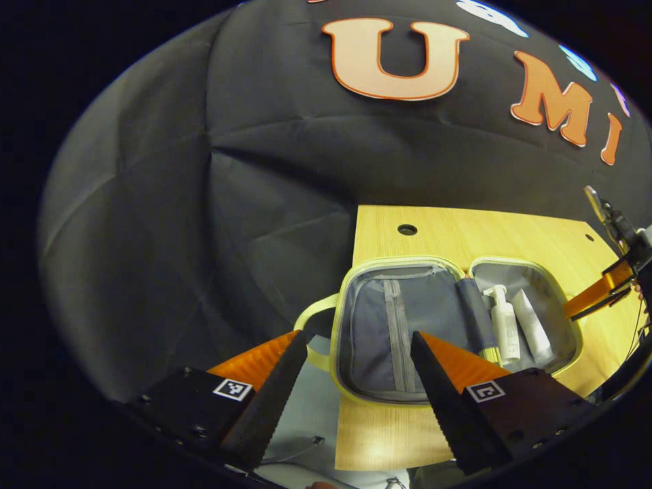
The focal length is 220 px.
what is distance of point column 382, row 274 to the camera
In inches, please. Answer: 15.3 inches.
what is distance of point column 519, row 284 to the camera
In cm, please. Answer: 32.3 centimetres.
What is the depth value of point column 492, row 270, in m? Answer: 0.346 metres.
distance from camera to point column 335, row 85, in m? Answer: 0.386 metres.
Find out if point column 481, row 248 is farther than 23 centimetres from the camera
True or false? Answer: True.
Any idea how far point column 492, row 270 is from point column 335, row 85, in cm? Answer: 59.6 centimetres.
